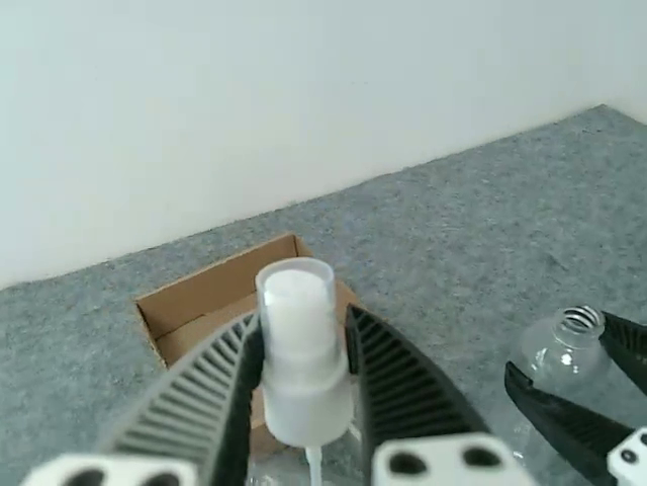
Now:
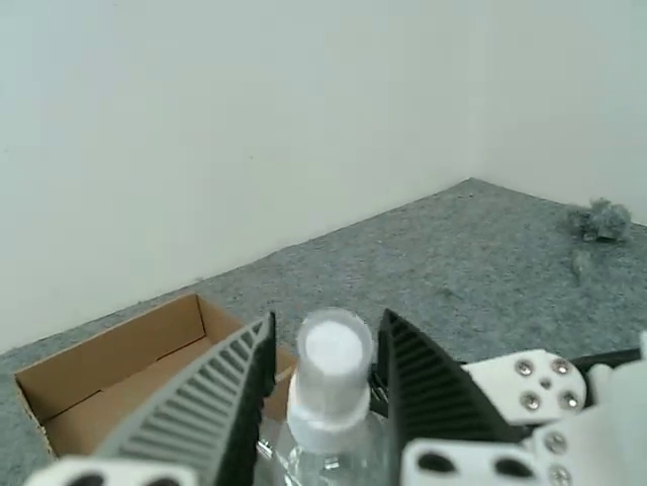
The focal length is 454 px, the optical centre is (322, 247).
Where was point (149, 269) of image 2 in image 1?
[246, 190]
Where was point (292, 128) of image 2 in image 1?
[406, 43]
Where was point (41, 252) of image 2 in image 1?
[150, 172]
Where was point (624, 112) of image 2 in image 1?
out of view
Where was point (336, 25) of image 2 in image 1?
out of view
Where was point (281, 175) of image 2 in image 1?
[386, 97]
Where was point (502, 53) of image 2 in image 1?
out of view
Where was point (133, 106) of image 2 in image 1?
[240, 25]
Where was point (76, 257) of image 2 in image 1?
[180, 177]
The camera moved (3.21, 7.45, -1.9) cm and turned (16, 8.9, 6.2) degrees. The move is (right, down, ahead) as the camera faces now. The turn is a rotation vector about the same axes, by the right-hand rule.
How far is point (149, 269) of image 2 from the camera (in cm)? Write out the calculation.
In image 1: (246, 190)
Lens distortion: small
With the camera's turn undone = (246, 190) rotated by (-16, -8.9, -6.2) degrees = (171, 331)
Parallax in y = 331 − 269 = 62 px
Pixels from centre = 331 − 247 = 84 px
Depth = (focal length × move down − pixels from centre × move ahead) / parallax = (454 × 7.45 − 84 × (-1.9)) / 62 = (3382.3 − (-159.6)) / 62 = 3541.9 / 62 = 57.1 cm
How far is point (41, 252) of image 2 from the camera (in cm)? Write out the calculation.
In image 1: (150, 172)
Lens distortion: small
With the camera's turn undone = (150, 172) rotated by (-16, -8.9, -6.2) degrees = (63, 323)
Parallax in y = 323 − 252 = 71 px
Pixels from centre = 323 − 247 = 76 px
Depth = (focal length × move down − pixels from centre × move ahead) / parallax = (454 × 7.45 − 76 × (-1.9)) / 71 = (3382.3 − (-144.4)) / 71 = 3526.7 / 71 = 49.7 cm
